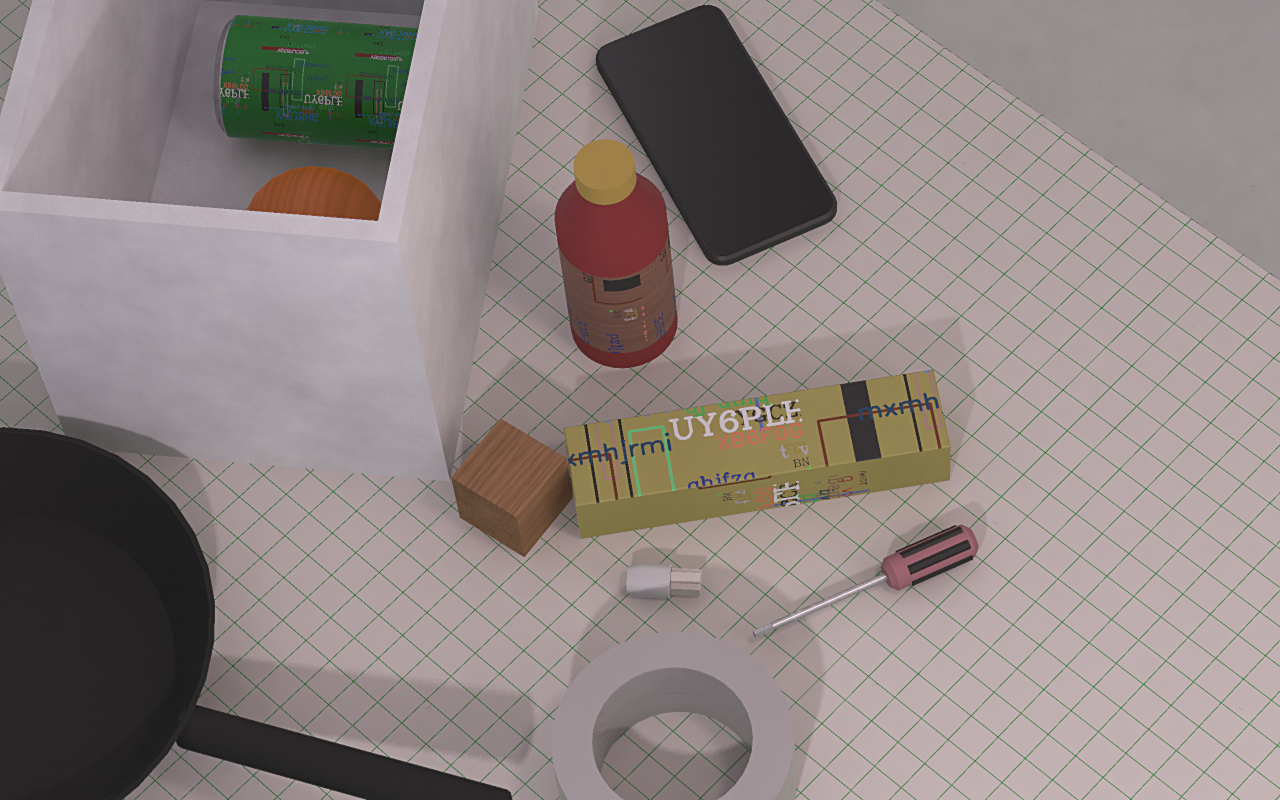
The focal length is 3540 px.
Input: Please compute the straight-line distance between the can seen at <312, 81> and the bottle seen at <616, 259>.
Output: 0.22 m
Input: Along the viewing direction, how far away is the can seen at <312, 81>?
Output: 1.86 m
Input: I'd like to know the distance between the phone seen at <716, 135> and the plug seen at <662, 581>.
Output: 0.27 m
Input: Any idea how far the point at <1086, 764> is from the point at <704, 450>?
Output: 0.24 m
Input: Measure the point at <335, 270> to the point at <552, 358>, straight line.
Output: 0.22 m
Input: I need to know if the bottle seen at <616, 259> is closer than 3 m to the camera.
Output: Yep
